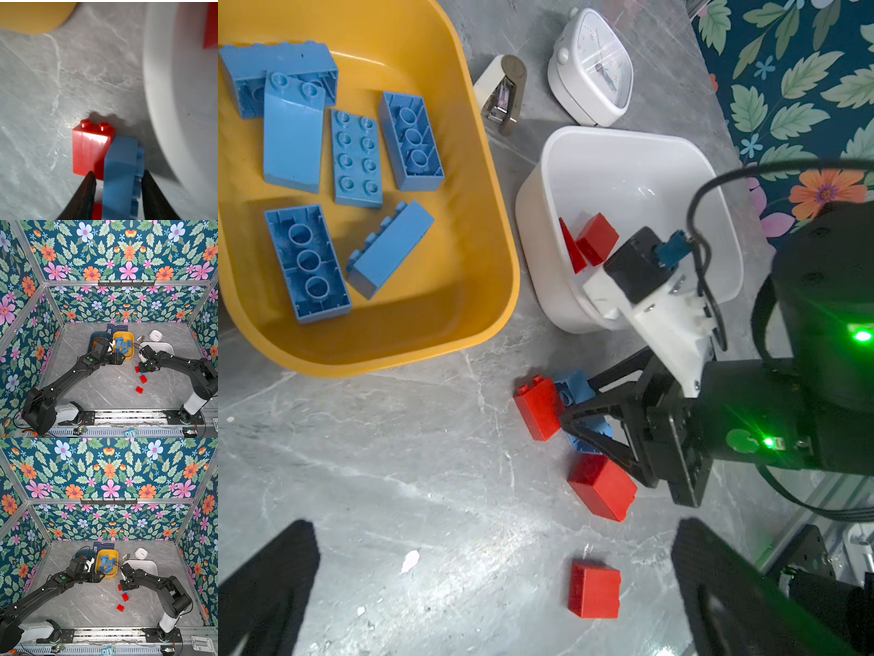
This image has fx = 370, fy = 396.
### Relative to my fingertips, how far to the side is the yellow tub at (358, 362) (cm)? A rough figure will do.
Maybe 7 centimeters to the left.

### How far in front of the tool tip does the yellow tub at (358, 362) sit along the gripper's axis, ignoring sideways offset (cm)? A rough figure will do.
10 centimeters forward.

